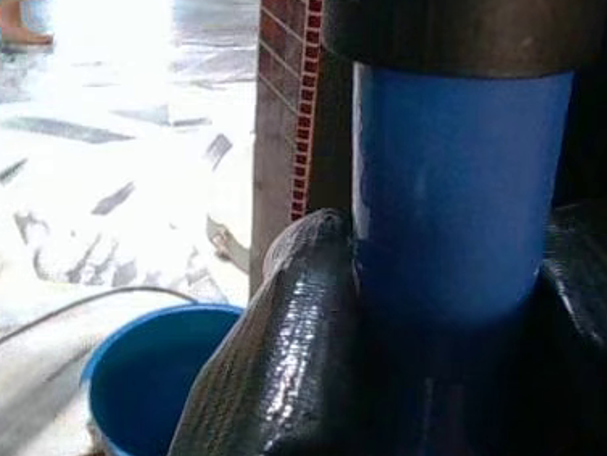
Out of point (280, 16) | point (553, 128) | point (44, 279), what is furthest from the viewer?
point (44, 279)

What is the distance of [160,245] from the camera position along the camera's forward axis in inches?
56.55

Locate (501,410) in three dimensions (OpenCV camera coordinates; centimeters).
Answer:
(2.4, 2.2, 7.7)

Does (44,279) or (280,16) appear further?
(44,279)

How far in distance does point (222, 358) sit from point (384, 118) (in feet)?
0.094

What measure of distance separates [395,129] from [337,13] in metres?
0.012

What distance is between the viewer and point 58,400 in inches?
43.92

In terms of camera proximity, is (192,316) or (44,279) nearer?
(192,316)

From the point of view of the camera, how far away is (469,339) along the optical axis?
2.70 inches

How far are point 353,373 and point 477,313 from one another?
0.046 ft

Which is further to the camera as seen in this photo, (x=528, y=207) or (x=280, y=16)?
(x=280, y=16)

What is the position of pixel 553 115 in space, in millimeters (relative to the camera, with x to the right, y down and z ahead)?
(24, -11, 60)

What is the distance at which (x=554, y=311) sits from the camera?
6.8 centimetres

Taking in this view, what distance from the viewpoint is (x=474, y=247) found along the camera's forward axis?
0.207ft

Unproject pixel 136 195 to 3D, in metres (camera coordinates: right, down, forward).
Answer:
(-0.391, -0.078, 1.576)

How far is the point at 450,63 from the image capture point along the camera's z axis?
55mm

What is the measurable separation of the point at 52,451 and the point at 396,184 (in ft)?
3.635

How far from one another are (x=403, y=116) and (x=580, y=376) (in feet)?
0.098

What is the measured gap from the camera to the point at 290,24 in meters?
0.815

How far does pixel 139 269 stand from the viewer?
1373mm

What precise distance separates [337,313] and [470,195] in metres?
0.019

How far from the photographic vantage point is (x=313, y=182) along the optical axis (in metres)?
0.915

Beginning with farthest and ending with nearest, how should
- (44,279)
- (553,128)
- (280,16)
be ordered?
(44,279) > (280,16) > (553,128)
